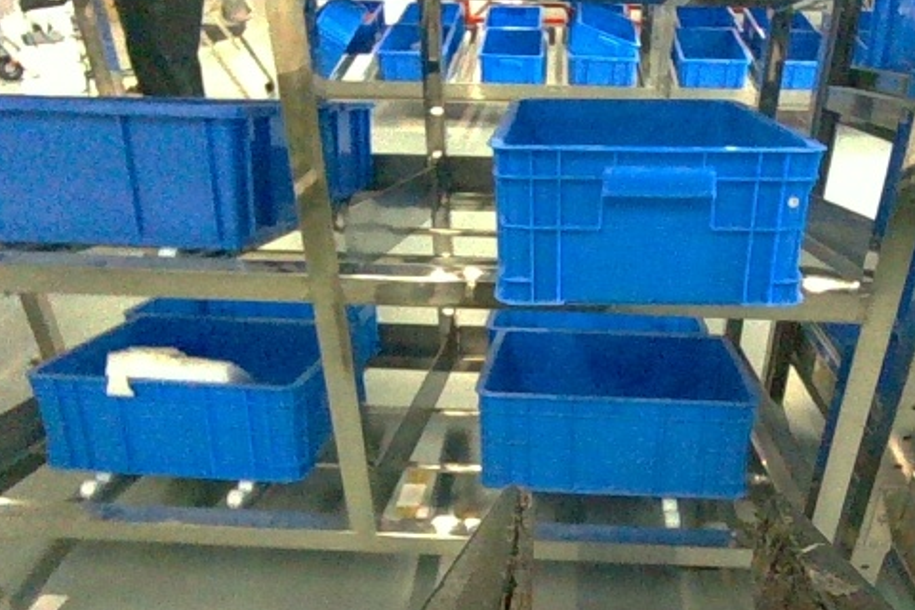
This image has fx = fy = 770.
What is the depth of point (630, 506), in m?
1.236
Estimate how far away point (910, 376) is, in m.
0.972
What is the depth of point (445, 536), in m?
1.111
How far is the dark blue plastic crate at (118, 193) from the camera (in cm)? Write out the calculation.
Physical span ≈ 17.6 cm
Opposite edges: (117, 245), (121, 100)
Span in pixels = √((121 - 117)² + (245 - 100)²) = 145 px
Distance = focal length × physical span / span in pixels = 770 × 17.6 / 145 = 93.5 cm
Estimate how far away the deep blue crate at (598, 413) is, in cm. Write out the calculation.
Physical span ≈ 40.4 cm
Opposite edges: (480, 410), (754, 419)
Span in pixels = √((754 - 480)² + (419 - 410)²) = 274 px
Distance = focal length × physical span / span in pixels = 770 × 40.4 / 274 = 113.5 cm
